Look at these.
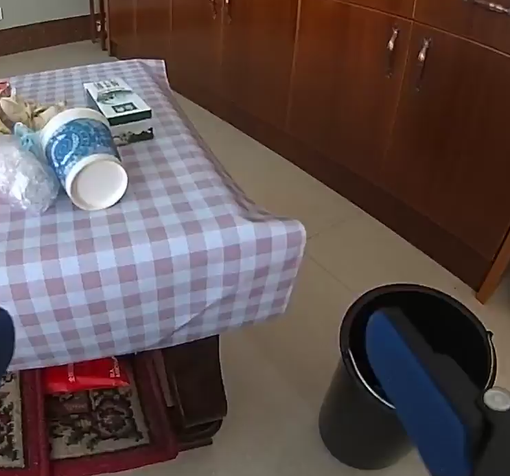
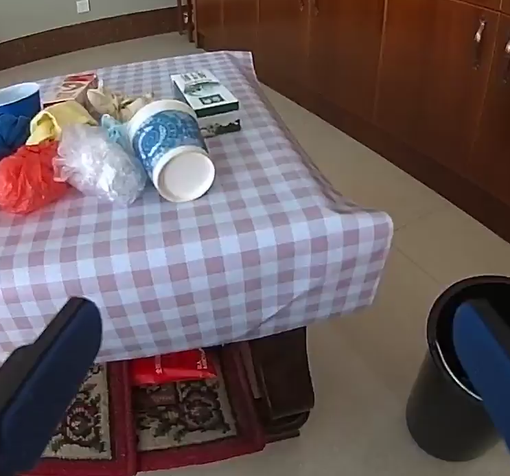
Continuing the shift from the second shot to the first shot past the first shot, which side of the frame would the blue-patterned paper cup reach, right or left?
left

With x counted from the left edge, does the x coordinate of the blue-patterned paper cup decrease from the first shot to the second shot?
no

